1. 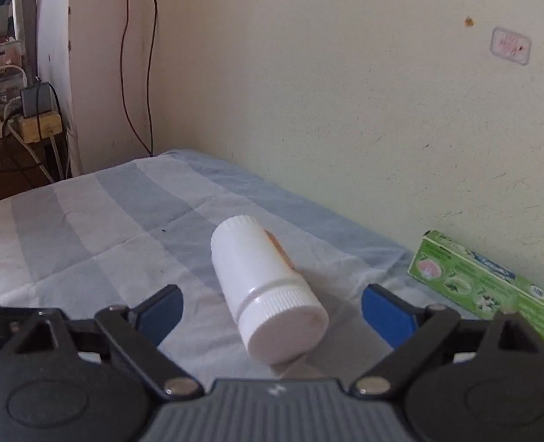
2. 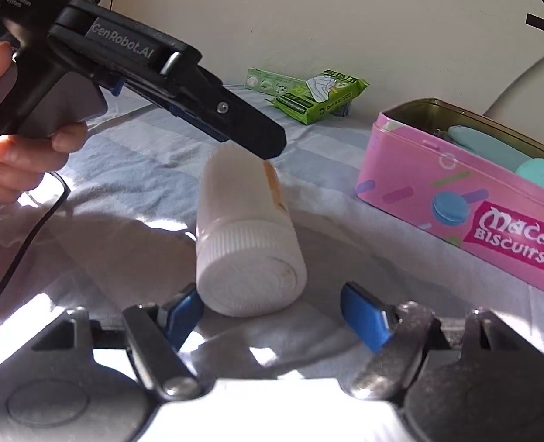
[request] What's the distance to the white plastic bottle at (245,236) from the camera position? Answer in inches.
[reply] Depth: 4.9in.
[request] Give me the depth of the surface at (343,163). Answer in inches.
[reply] Roughly 12.3in from the viewpoint.
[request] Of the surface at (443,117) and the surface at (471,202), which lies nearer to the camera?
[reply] It looks like the surface at (471,202) is nearer.
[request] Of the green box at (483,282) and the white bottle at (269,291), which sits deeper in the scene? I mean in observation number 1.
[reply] It's the green box.
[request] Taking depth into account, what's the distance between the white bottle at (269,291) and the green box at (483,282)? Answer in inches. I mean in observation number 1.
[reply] My estimate is 6.9in.
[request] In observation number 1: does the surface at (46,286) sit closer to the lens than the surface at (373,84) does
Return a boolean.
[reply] True
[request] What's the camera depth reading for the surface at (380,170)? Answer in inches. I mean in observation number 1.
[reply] About 12.1in from the camera.
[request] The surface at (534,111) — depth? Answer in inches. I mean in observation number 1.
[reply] 7.3in or so.
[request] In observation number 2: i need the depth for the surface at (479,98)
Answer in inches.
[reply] I'd estimate 16.0in.
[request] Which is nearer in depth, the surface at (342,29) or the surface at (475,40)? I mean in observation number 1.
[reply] The surface at (475,40) sits closer.
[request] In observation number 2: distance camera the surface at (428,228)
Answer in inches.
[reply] Looks like 8.9in.
